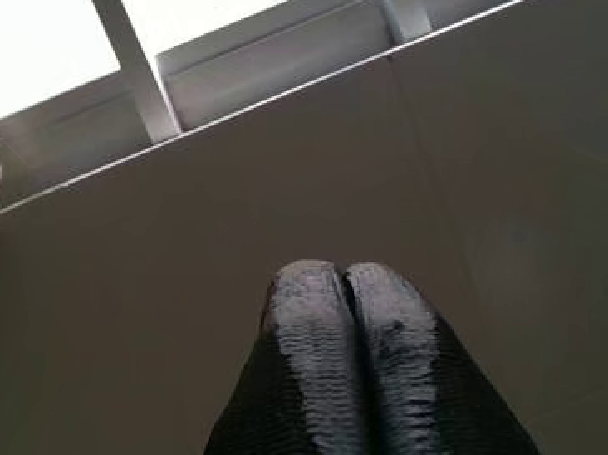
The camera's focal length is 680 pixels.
Operator: How far away from the viewer does the surface at <173, 20> sit in metres? Number only.
Robot: 0.442
Operator: What's the distance from my viewpoint to the surface at <387, 228> in metres? Number only.
Robot: 0.377
Operator: Need to know if the surface at <382, 364> is further from the camera than the surface at <0, 223>.
Robot: no
Operator: How far off is the surface at <0, 223> from the surface at <45, 263> in metres? Number only.
Robot: 0.032
Operator: The surface at <53, 198> and the surface at <382, 364>: distance in metres? Number only.
Robot: 0.326
Operator: In this picture, how far from the camera is the surface at <53, 198> in metres? Number only.
Robot: 0.361
Operator: Checking: how far is the surface at <45, 263> from my camera right now in metres? Number only.
Robot: 0.367
